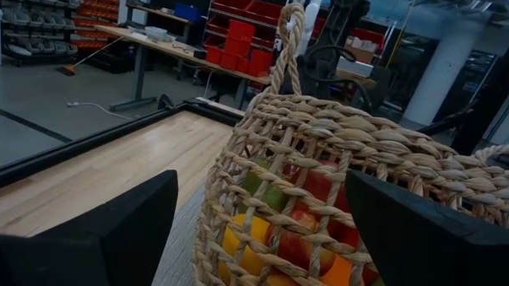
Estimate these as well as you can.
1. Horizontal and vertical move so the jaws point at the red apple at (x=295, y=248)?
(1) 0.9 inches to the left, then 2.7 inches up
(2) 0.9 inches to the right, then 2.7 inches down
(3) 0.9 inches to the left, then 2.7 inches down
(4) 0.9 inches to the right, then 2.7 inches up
(2)
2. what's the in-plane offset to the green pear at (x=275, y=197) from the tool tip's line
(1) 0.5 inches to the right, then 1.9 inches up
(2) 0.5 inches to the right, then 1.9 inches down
(2)
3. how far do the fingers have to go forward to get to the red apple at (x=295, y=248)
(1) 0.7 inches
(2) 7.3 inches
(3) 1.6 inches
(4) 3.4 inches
(3)
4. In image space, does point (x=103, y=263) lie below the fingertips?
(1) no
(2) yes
(2)
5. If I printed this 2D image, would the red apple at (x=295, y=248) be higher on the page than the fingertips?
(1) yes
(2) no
(2)
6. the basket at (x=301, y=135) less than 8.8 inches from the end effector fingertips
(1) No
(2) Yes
(2)
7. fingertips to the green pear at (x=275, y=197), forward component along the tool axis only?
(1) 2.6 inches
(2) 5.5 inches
(1)
